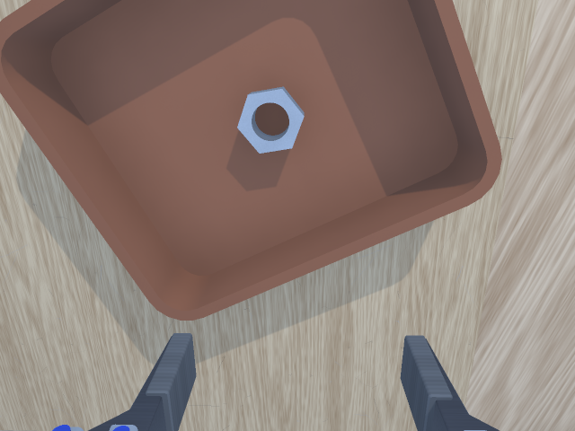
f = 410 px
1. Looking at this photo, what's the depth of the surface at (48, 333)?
30.4 cm
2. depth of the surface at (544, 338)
29.3 cm
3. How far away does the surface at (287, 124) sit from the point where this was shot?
24.0 cm
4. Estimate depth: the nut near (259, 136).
22.8 cm
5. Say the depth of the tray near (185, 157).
25.0 cm
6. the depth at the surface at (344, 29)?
22.1 cm
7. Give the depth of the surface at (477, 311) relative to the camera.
28.4 cm
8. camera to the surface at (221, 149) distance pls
24.7 cm
